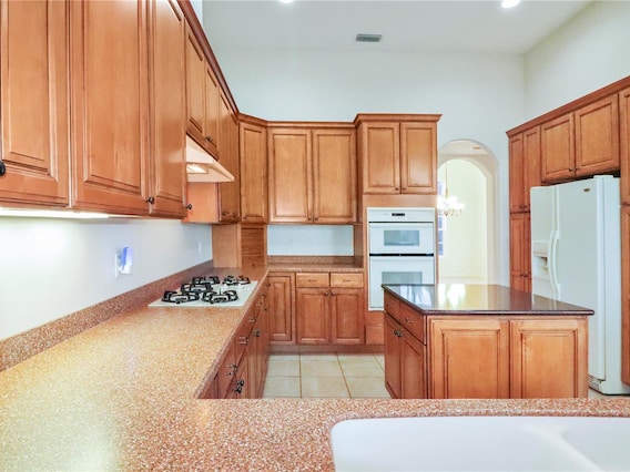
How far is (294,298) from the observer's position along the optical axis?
4.05 meters

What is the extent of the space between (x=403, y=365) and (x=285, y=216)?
2340mm

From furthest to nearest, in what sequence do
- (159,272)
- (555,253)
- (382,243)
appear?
1. (382,243)
2. (555,253)
3. (159,272)

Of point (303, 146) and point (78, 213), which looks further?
point (303, 146)

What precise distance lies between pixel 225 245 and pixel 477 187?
275 inches

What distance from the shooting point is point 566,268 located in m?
3.19

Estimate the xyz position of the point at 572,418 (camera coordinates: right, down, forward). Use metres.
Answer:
(0.61, 0.43, 0.88)

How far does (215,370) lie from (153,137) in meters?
0.86

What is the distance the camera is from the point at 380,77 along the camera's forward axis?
4.64 metres

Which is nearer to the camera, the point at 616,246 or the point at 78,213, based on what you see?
the point at 78,213

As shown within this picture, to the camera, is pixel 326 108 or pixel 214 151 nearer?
pixel 214 151

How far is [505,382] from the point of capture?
6.58ft

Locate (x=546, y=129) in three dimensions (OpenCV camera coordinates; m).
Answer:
(2.30, -1.06, 3.70)

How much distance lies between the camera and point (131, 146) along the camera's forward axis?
1.24 m

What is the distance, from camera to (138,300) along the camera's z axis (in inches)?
81.3

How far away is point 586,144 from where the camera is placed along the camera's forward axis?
3.19 meters

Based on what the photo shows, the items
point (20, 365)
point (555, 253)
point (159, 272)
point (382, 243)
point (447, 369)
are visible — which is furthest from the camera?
point (382, 243)

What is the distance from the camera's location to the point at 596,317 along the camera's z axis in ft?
9.57

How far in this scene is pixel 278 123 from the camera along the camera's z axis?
4267mm

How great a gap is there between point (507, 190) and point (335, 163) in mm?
2228

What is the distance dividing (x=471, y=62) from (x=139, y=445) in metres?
5.26

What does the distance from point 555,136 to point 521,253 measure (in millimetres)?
1277

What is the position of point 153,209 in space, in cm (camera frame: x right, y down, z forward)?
(-61, -10, 143)
